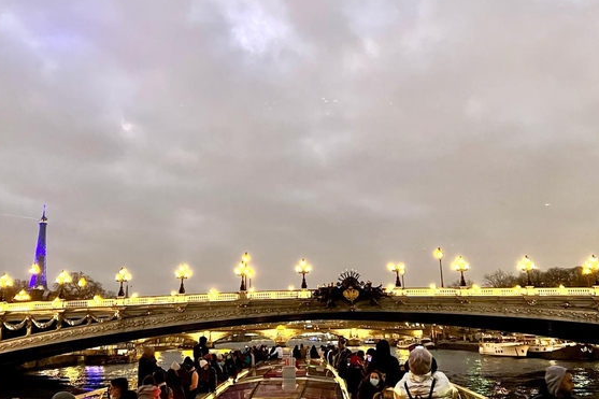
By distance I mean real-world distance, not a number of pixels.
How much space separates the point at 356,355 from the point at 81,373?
131 ft

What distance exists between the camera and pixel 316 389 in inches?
331

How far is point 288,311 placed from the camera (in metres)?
35.7

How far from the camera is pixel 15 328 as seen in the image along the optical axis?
3244 centimetres

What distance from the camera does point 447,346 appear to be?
7274cm

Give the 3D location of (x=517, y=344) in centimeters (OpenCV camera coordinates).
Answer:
(2676, 1793, 5779)

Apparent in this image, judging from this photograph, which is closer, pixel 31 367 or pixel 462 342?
pixel 31 367

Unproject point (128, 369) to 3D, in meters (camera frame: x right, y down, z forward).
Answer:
(-18.34, 18.25, 48.67)

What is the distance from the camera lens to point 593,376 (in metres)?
34.9

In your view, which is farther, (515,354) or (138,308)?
(515,354)

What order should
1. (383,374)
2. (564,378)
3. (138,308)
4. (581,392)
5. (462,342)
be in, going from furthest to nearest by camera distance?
(462,342), (138,308), (581,392), (383,374), (564,378)

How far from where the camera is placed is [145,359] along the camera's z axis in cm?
980

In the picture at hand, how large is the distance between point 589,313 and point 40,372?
48.5 meters

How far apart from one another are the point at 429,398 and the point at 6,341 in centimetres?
3598

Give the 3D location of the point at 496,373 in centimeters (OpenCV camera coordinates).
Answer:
(1605, 1430, 3828)

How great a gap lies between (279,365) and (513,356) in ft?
160

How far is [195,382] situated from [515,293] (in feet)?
91.8

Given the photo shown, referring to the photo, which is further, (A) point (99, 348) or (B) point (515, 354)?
(A) point (99, 348)

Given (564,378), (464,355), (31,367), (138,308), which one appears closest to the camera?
(564,378)

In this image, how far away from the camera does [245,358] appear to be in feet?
80.7

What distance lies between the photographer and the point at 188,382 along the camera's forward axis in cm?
1140

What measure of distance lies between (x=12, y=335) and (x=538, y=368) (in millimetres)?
47372

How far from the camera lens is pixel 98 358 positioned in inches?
2332
